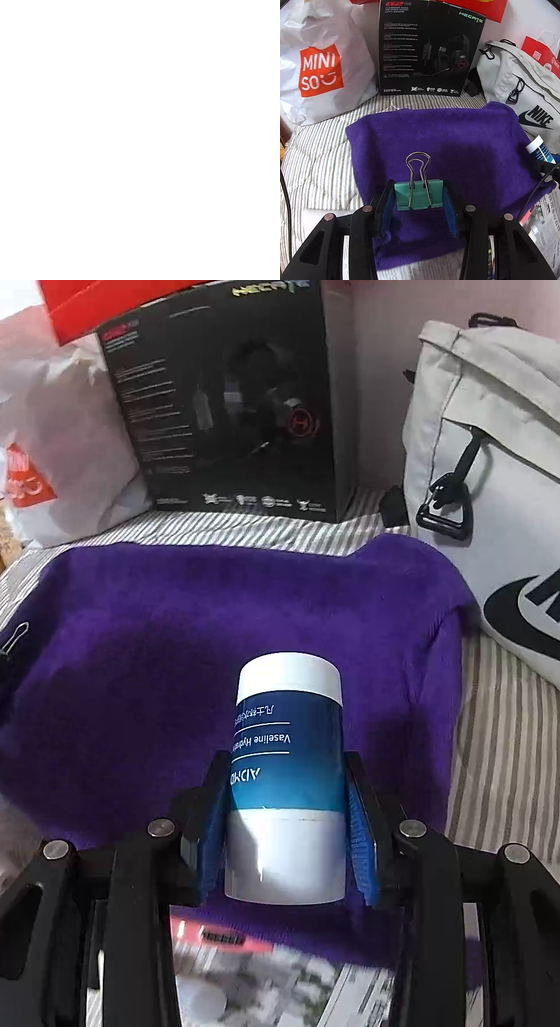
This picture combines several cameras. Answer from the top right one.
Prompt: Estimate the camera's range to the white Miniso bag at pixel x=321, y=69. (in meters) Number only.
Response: 0.135

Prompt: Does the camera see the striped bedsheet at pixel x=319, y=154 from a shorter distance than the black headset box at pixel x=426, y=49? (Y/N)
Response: Y

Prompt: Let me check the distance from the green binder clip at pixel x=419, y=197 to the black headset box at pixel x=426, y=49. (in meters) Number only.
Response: 0.263

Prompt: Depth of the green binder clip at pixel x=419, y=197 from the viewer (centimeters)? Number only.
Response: 10.4

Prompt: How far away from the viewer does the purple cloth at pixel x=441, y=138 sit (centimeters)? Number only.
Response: 23.1

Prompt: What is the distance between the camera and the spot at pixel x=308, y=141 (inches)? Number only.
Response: 7.8

